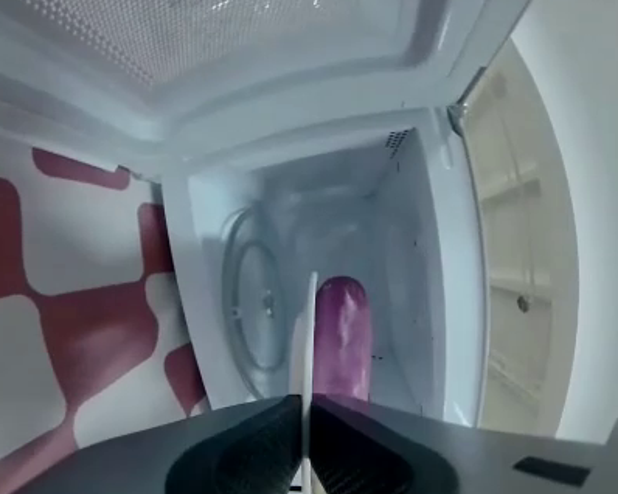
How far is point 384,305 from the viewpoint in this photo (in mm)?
388

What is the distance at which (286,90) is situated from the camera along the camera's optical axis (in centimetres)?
11.6

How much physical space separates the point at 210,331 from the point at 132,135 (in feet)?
0.48

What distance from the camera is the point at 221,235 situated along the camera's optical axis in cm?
20.6

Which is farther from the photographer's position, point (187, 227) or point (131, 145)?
point (187, 227)

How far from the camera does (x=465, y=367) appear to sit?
0.15 metres

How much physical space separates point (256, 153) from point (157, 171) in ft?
0.26

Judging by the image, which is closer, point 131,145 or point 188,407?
point 131,145

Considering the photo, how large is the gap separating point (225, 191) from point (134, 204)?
0.282 feet

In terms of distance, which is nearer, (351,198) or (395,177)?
(395,177)

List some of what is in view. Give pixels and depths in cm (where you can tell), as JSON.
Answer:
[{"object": "plate", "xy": [306, 342]}, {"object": "eggplant", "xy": [342, 333], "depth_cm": 14.3}]

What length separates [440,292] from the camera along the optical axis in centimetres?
15.6

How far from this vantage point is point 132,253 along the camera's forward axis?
0.494ft

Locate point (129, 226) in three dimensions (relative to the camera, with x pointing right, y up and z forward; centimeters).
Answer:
(-13.5, 1.9, 15.2)

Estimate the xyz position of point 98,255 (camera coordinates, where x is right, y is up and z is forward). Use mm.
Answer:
(-134, -1, 120)

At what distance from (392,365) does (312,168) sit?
31.9 centimetres

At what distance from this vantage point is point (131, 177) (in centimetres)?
16.1

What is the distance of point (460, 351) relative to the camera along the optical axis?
0.484ft
